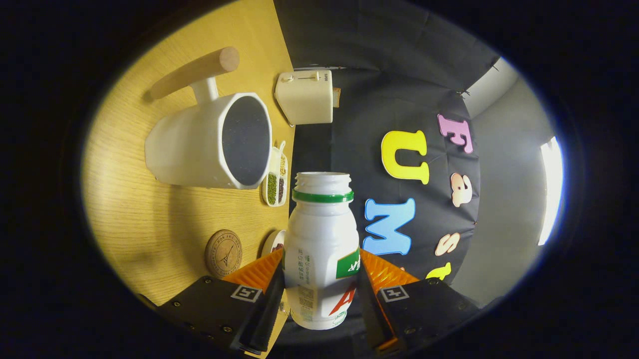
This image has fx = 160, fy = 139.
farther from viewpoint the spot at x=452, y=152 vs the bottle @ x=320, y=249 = spot at x=452, y=152
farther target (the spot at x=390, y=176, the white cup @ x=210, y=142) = spot at x=390, y=176
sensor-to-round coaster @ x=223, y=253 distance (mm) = 185
